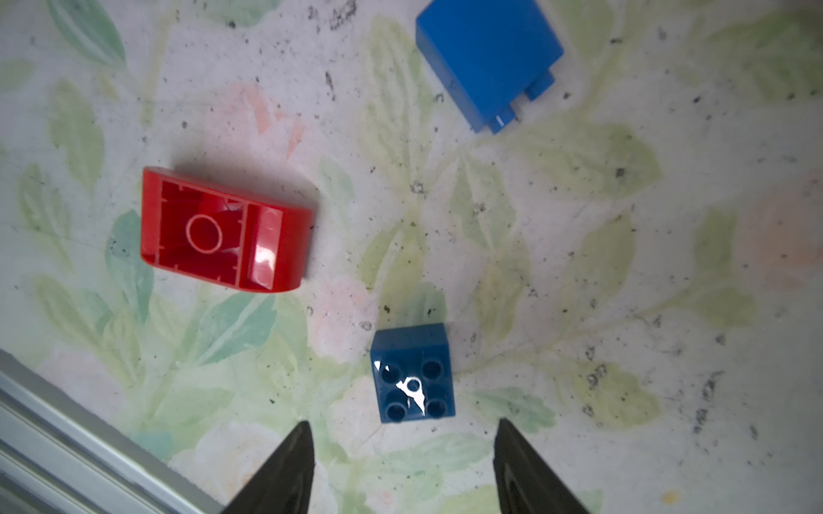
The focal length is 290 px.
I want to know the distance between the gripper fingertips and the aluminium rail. Around 207 millimeters.
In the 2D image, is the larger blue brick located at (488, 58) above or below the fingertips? Above.
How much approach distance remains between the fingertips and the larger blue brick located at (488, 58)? Around 50 millimeters.
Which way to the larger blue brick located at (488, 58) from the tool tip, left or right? Right.
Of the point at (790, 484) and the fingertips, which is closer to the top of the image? The fingertips.
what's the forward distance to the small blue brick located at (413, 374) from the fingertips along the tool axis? Around 25 millimeters.
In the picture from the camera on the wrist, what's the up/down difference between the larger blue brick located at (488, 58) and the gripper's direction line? 102 millimeters up.
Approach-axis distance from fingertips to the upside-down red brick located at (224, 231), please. Around 46 millimeters.
